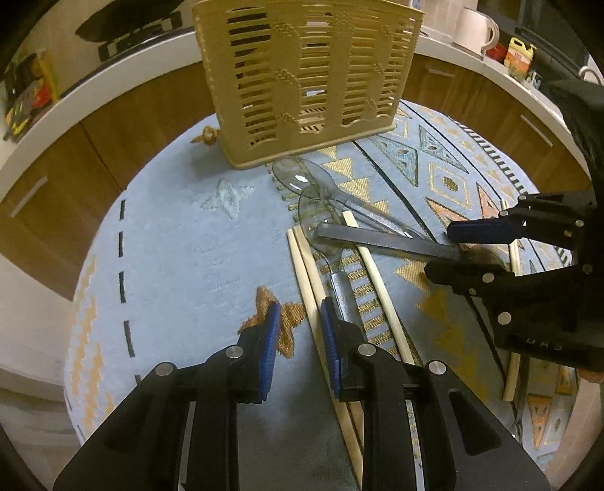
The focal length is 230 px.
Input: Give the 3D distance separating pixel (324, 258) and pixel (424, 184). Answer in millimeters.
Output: 120mm
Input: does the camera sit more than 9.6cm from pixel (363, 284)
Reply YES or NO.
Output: YES
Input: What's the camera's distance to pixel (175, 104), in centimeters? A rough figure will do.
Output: 26cm
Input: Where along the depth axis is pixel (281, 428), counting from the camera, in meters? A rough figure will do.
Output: 0.10m
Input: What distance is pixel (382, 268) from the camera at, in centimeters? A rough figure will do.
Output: 15cm
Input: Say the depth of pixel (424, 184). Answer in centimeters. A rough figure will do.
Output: 18cm
